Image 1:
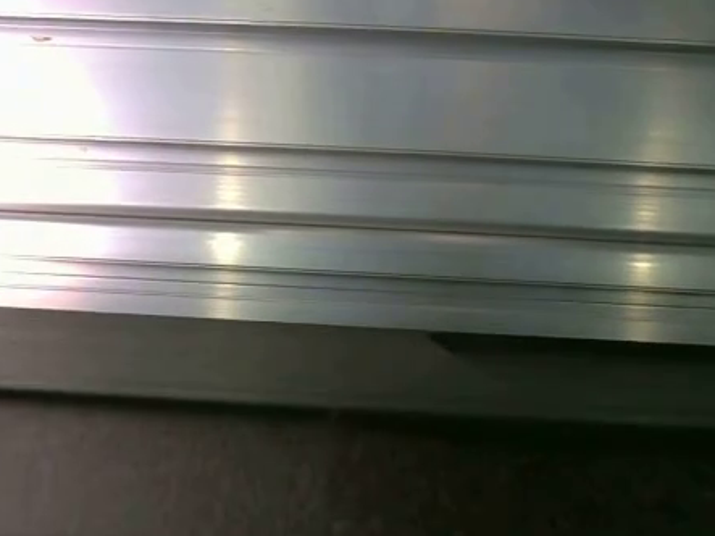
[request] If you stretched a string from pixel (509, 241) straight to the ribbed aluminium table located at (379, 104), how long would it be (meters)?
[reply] ~0.068 metres.
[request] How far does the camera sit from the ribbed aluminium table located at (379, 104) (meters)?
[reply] ~0.216 metres.
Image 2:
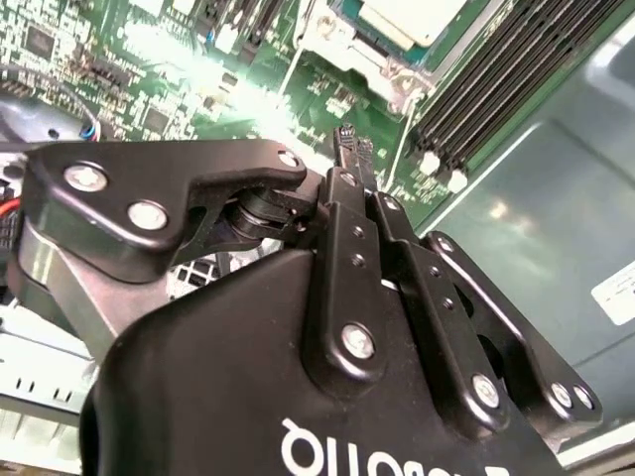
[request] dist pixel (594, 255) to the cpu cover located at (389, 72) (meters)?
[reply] ~0.116 metres.
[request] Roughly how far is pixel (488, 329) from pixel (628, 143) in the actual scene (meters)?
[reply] ~0.107 metres.
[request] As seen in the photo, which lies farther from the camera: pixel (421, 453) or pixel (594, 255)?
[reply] Pixel (594, 255).
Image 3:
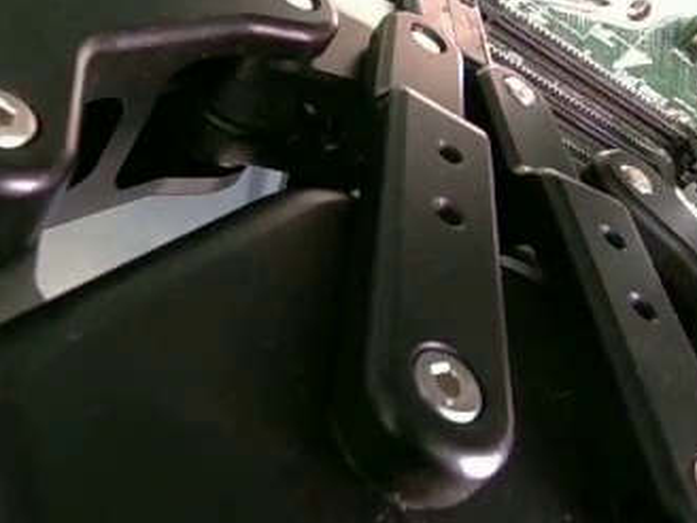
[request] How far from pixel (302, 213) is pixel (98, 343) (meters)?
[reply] ~0.032 metres.
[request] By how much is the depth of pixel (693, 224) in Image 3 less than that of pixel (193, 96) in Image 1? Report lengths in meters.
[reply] 0.091 metres.
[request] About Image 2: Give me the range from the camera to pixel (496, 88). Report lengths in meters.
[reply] ~0.194 metres.
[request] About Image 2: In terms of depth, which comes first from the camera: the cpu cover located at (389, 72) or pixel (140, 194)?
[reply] Pixel (140, 194).
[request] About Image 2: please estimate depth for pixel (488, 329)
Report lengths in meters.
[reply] ~0.109 metres.
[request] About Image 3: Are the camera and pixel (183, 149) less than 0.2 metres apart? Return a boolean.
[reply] True
